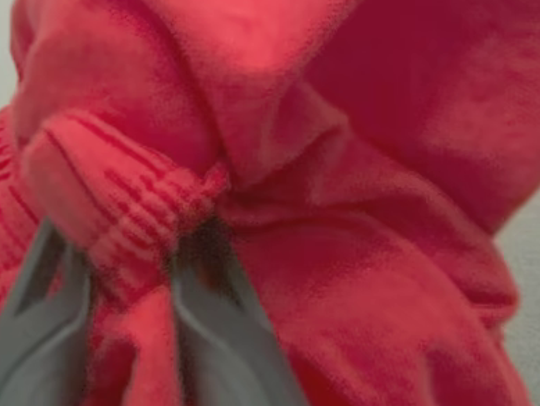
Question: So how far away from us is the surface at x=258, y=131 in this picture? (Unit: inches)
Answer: About 3.2 in

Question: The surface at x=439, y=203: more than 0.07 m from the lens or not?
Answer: Yes

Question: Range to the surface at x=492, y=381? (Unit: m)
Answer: About 0.104 m

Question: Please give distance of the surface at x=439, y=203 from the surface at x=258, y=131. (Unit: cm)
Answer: About 3.5 cm

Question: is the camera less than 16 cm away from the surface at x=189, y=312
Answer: Yes

